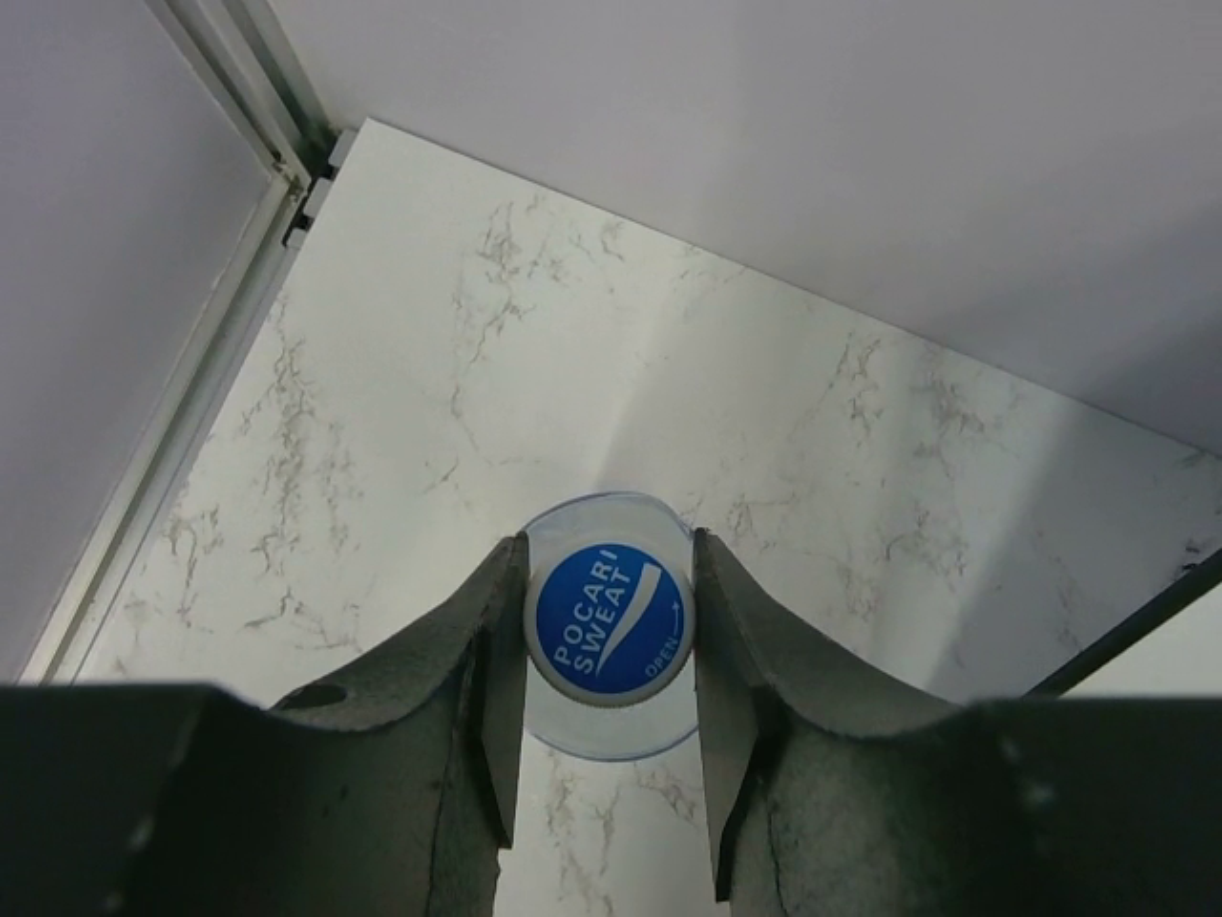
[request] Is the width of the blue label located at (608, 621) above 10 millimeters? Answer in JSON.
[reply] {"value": true}
